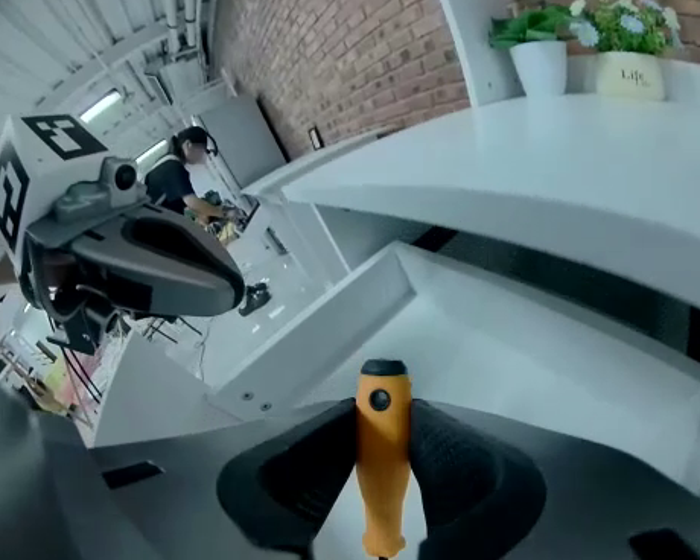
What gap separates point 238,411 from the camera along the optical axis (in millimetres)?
237

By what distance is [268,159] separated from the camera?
200.1cm

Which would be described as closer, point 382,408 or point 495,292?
point 382,408

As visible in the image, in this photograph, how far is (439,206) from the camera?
0.245 ft

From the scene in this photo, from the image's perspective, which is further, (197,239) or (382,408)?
(197,239)

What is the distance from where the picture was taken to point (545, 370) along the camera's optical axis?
6.24 inches

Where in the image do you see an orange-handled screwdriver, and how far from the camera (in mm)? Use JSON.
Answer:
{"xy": [384, 466], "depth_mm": 87}

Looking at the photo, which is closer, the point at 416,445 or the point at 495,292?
the point at 416,445

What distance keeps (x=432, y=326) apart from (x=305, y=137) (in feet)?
5.995

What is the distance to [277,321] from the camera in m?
1.477

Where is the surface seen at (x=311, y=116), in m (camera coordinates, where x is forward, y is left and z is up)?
(1.352, 0.281, 1.070)

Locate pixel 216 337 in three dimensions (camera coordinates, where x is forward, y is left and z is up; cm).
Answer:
(163.7, 102.3, -42.0)

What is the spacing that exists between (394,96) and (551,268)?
895 mm

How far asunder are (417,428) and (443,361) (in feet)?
0.517

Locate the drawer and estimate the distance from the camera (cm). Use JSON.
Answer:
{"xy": [509, 346], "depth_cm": 19.4}

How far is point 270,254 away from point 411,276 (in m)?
2.392

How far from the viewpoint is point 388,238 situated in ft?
1.038

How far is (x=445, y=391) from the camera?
198mm

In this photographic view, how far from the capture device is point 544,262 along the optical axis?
0.249m
